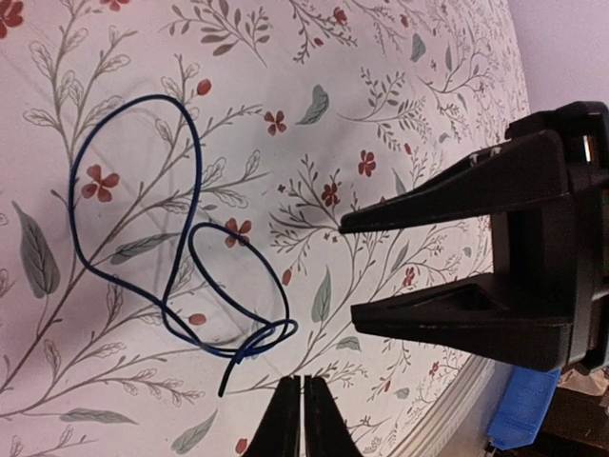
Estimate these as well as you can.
Operator: What's the distance from my viewpoint to the point at column 360, row 293? A rough figure will do.
Robot: 8 inches
Operator: What's the distance from my viewpoint to the point at column 213, row 291? A rough figure will do.
Robot: 5 inches
Operator: What's the distance from my viewpoint to the point at column 229, row 134? A rough figure will do.
Robot: 5 inches
Operator: What's the distance from my viewpoint to the point at column 362, row 375? A rough figure will do.
Robot: 8 inches
Operator: What's the distance from my viewpoint to the point at column 492, row 436? A rough figure will do.
Robot: 21 inches
